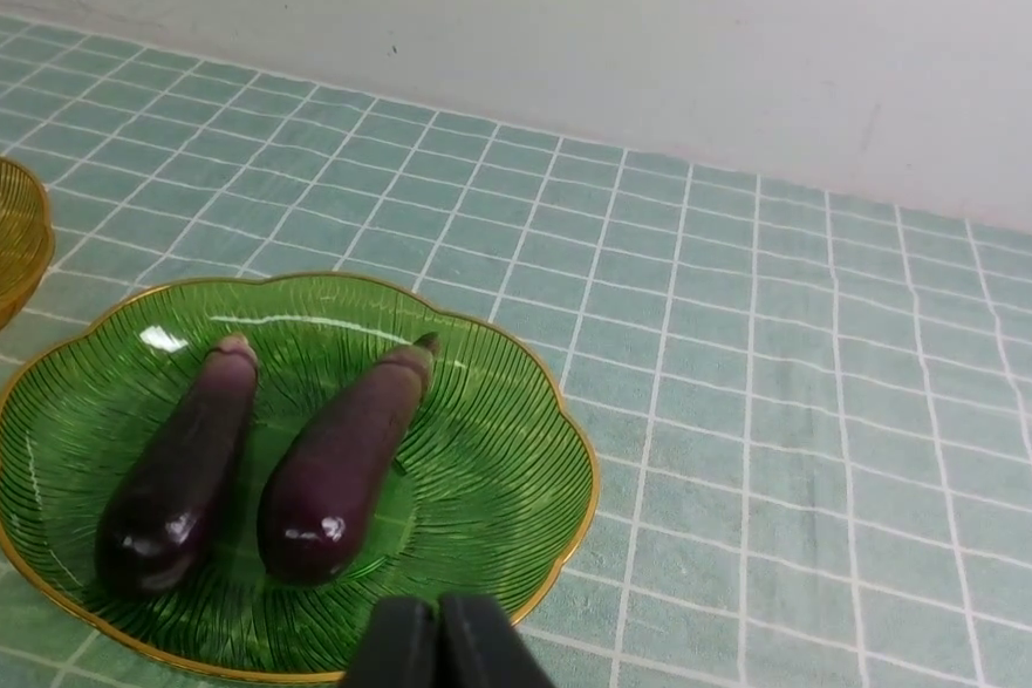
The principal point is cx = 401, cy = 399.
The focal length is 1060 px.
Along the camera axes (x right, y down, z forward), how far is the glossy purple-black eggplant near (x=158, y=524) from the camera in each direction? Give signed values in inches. -3.7, 1.9, 16.0
